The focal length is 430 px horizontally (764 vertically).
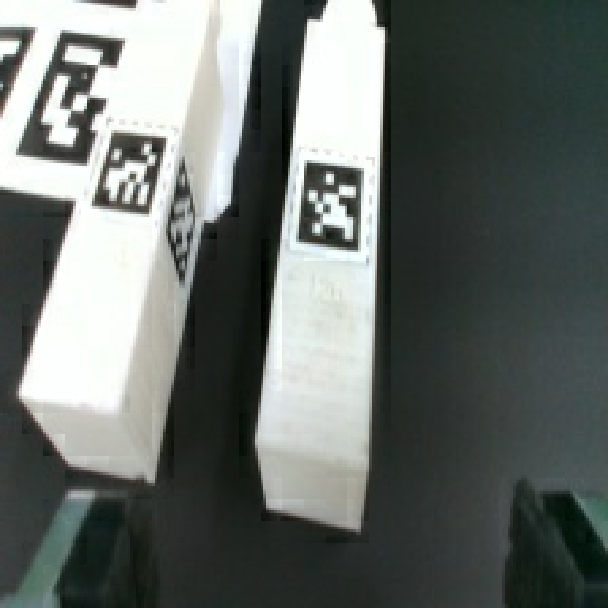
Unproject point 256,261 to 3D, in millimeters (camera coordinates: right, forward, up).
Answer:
(-21, 172, 8)

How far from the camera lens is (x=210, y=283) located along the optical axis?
16.9cm

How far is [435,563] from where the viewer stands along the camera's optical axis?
13.4 cm

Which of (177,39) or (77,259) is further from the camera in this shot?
(177,39)

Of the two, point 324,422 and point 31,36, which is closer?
point 324,422

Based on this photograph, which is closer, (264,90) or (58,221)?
(58,221)

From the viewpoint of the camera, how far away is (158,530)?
13.9 centimetres

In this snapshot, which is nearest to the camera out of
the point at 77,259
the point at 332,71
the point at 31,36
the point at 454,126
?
the point at 77,259

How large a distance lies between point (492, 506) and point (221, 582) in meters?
0.088

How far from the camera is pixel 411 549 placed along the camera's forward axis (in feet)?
0.444

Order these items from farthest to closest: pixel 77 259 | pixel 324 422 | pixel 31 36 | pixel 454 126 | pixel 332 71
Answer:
pixel 31 36, pixel 454 126, pixel 332 71, pixel 77 259, pixel 324 422

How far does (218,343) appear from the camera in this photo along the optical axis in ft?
0.526

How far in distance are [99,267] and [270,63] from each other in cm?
10.6

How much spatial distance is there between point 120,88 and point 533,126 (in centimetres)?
17.4

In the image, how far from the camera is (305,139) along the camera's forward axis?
0.151 meters

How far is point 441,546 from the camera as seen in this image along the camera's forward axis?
135 millimetres

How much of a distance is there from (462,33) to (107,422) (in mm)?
187

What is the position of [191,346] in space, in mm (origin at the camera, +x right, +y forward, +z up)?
(-44, 160, -10)

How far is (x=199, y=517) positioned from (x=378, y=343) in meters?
0.071

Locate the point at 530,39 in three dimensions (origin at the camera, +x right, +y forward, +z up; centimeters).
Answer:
(10.9, 21.2, 7.2)

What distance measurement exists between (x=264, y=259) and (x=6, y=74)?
0.477 feet

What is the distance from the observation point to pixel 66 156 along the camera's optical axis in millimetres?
192

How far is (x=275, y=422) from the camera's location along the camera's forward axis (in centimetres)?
11.6
